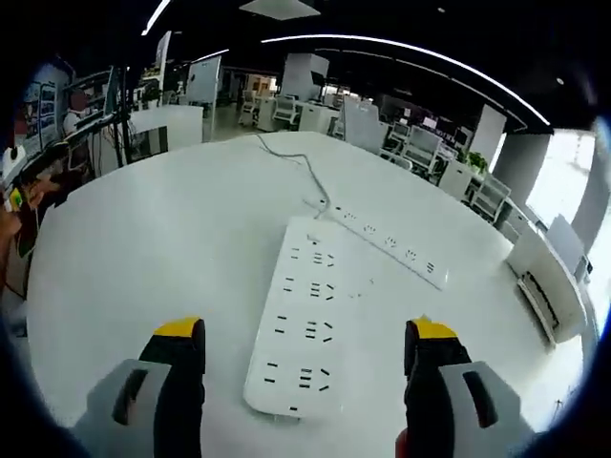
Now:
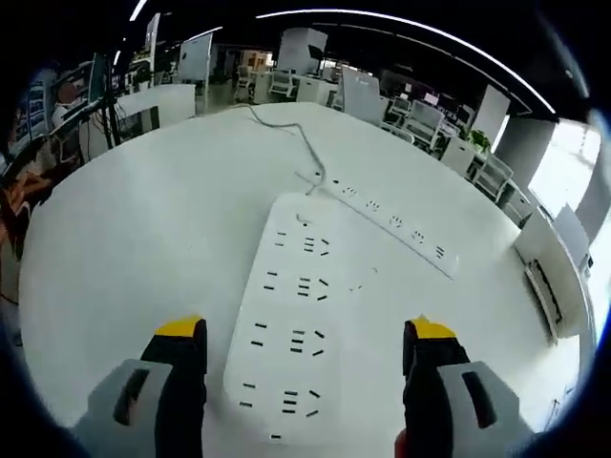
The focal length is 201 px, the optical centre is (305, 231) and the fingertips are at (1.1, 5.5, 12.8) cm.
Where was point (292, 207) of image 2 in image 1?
[303, 228]
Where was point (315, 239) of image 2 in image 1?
[323, 254]
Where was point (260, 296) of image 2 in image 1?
[280, 295]
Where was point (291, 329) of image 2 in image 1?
[306, 321]
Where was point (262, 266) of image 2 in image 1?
[281, 274]
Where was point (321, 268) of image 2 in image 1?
[328, 276]
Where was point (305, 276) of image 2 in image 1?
[315, 281]
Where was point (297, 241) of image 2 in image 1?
[308, 255]
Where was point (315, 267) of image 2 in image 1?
[323, 275]
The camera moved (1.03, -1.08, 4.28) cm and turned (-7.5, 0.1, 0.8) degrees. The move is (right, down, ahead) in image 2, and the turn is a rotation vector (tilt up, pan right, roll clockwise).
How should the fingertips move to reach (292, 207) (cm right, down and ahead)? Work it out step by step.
Same point in image 1: (303, 228)
Lens distortion: small
Corrected for the turn = (303, 228) rotated by (7.5, -0.1, -0.8) degrees = (302, 202)
Parallax in x = 302 - 292 = 10 px
Pixels from centre = 302 - 305 = -3 px
Depth = (focal length * move right - pixels from centre * move ahead) / parallax = (201 * 1.03 - (-3) * 4.28) / 10 = (207.03 - (-12.84)) / 10 = 219.87 / 10 = 22.0 cm
Right of the camera = (x - centre x) * depth / focal length = (292 - 305) * 22.0 / 201 = -1.4 cm
Down from the camera = (y - centre y) * depth / focal length = (207 - 231) * 22.0 / 201 = -2.6 cm
From the fingertips = (right, down, depth) - fingertips = (-1.4, -2.6, 22.0) - (1.1, 5.5, 12.8) = (-2.5, -8.1, 9.2) cm
Between the fingers? no
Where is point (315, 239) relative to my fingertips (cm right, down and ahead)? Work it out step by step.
Same point in image 1: (323, 254)
Lens distortion: too large to triangulate
Depth by eye ~ 18.9 cm
Right of the camera = (x - centre x) * depth / focal length = (315 - 305) * 18.9 / 201 = 0.9 cm
Down from the camera = (y - centre y) * depth / focal length = (239 - 231) * 18.9 / 201 = 0.8 cm
From the fingertips = (right, down, depth) - fingertips = (0.9, 0.8, 18.9) - (1.1, 5.5, 12.8) = (-0.2, -4.7, 6.1) cm
Between the fingers? no
